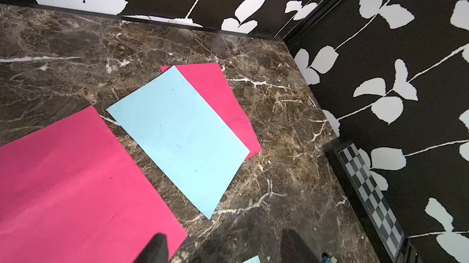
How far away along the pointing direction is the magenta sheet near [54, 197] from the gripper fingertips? Roughly 10.5 cm ahead of the tips.
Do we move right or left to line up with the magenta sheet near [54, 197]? left
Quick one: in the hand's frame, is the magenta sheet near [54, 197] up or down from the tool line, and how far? Move 8.4 cm down.
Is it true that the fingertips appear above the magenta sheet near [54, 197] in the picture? No.
